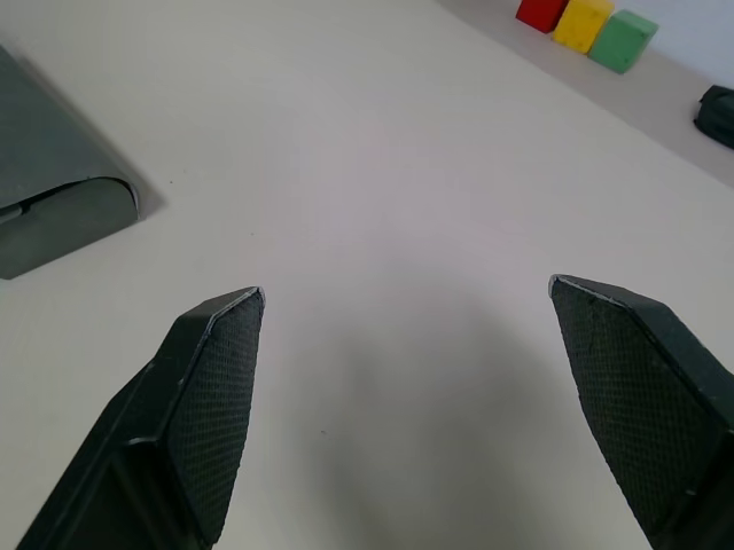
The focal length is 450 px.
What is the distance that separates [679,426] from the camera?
0.06 m

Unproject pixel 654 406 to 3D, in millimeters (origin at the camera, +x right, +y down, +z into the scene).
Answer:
(43, 20, 66)

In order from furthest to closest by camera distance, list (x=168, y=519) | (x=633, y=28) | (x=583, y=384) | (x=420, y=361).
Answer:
1. (x=633, y=28)
2. (x=420, y=361)
3. (x=583, y=384)
4. (x=168, y=519)

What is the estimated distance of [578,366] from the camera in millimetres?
90

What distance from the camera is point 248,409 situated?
89 mm

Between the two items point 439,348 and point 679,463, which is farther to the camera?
point 439,348

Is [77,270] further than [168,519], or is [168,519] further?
[77,270]

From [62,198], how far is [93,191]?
0.038 feet

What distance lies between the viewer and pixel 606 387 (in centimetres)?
8.0

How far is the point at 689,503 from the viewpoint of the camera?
6.1 cm

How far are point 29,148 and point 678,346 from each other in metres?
0.23

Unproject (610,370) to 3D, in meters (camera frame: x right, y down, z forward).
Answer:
(0.043, 0.017, 0.078)

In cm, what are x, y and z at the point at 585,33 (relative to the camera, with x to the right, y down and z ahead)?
(21.6, -23.3, 43.2)

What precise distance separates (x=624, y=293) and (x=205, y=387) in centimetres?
7.3

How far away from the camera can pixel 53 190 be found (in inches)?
6.86

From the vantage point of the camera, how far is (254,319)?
0.317ft

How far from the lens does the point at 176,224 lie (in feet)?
0.69

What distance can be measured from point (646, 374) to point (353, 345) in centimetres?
10.9

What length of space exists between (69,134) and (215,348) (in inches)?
7.10

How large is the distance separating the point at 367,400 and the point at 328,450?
2.2cm

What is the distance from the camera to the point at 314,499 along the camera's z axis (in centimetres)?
13.0

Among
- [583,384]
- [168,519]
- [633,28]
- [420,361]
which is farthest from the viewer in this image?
[633,28]

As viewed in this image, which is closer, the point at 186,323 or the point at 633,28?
the point at 186,323
